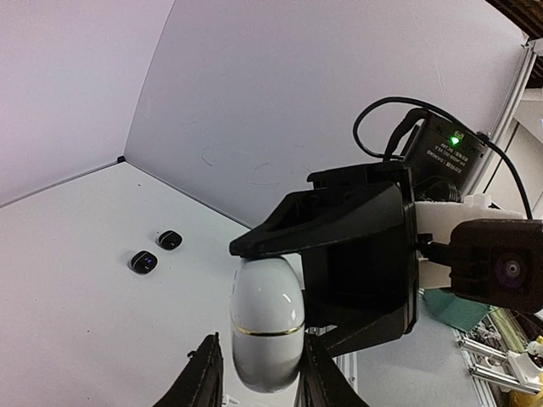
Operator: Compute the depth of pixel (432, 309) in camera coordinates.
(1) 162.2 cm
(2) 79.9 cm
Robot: (2) 79.9 cm
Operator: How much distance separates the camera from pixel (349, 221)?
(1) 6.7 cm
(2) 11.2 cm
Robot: (2) 11.2 cm
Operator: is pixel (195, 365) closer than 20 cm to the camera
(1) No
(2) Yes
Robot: (2) Yes
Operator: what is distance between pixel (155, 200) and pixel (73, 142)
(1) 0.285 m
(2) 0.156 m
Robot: (1) 0.285 m
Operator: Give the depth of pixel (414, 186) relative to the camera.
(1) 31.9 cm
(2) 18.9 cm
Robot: (2) 18.9 cm
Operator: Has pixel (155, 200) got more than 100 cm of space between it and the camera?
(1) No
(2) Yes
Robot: (1) No
